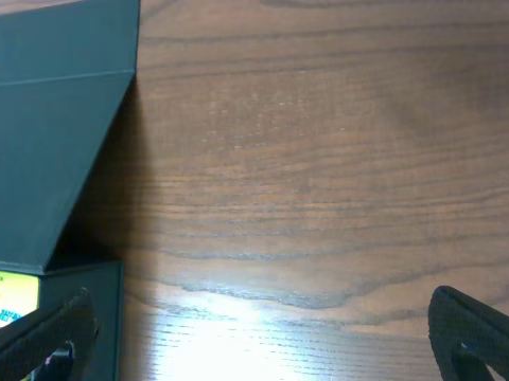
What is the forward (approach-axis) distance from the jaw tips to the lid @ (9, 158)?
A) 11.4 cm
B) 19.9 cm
B)
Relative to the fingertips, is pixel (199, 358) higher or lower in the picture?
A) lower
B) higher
A)
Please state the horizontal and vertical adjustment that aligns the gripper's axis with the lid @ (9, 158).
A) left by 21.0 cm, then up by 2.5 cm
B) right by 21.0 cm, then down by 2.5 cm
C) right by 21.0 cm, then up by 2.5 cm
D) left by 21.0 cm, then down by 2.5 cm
D)
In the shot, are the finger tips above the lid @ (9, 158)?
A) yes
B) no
B)
